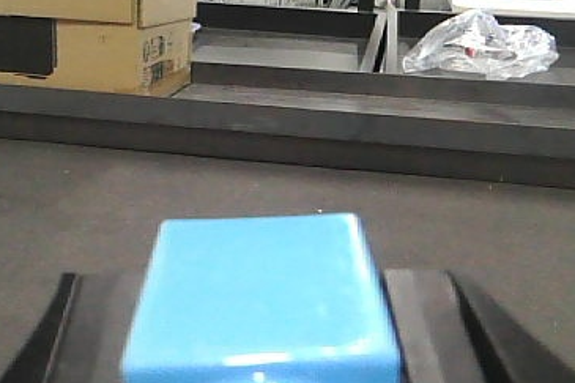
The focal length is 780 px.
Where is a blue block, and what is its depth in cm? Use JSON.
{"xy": [260, 319], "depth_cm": 9.1}
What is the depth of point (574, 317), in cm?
65.9
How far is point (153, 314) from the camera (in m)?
0.092
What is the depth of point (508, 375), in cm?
8.7
